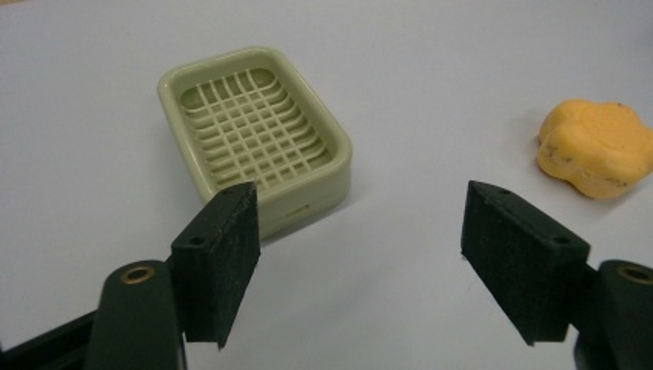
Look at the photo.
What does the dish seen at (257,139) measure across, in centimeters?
8.4 centimeters

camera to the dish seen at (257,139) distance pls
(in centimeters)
20.2 centimeters

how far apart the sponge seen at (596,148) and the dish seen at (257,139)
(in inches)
7.7 inches

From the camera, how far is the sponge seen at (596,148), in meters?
0.188 meters

